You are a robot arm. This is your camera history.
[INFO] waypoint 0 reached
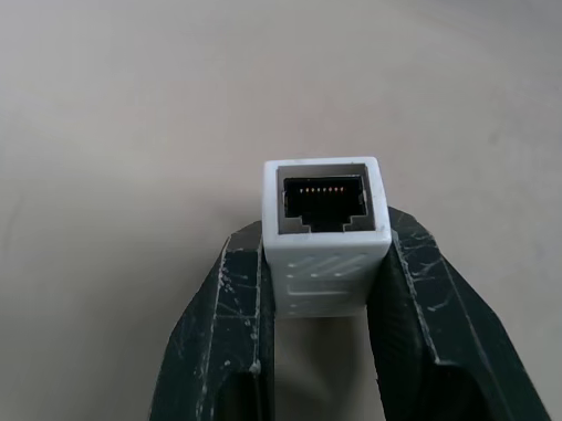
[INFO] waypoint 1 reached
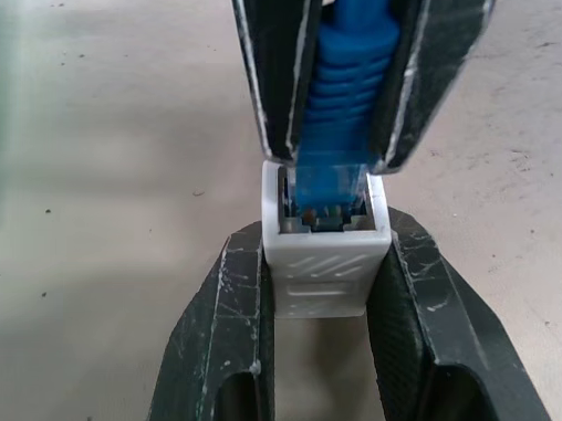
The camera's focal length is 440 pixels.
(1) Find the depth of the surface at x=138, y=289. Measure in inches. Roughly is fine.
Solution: 4
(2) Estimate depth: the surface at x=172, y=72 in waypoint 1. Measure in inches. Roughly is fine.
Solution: 5
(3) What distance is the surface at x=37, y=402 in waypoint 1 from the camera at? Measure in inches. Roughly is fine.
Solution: 3
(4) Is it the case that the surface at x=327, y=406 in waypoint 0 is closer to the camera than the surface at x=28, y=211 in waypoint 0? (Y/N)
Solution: Y
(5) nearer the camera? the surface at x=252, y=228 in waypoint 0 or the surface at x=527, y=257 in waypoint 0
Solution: surface at x=252, y=228 in waypoint 0
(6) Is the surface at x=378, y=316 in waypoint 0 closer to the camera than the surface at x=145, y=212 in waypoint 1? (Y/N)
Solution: Y
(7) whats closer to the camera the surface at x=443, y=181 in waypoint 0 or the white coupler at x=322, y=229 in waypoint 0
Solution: white coupler at x=322, y=229 in waypoint 0
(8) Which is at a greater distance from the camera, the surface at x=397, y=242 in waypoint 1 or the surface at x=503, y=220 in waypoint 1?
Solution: surface at x=503, y=220 in waypoint 1
